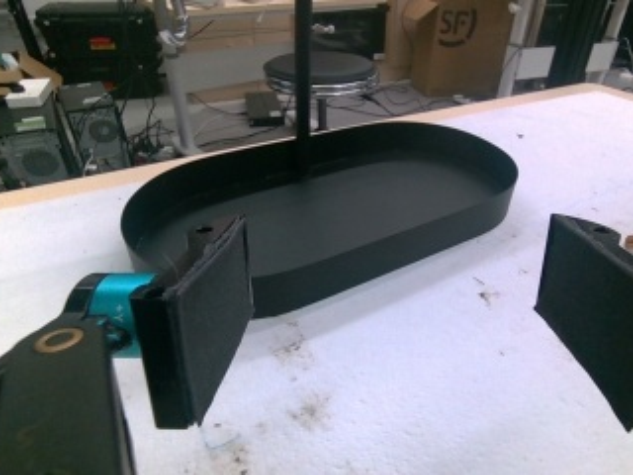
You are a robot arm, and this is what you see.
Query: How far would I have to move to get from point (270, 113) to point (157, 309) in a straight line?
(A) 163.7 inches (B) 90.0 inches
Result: B
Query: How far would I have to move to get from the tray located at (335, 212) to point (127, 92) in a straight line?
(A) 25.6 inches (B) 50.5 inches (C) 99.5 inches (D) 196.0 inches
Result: C
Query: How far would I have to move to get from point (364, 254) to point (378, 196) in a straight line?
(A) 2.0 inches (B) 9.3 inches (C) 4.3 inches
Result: C
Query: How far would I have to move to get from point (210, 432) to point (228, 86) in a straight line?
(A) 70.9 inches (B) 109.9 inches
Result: A
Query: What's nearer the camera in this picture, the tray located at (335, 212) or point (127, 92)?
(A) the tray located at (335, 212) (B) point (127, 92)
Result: A
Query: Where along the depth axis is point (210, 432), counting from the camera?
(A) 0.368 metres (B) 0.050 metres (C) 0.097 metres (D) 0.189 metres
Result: D
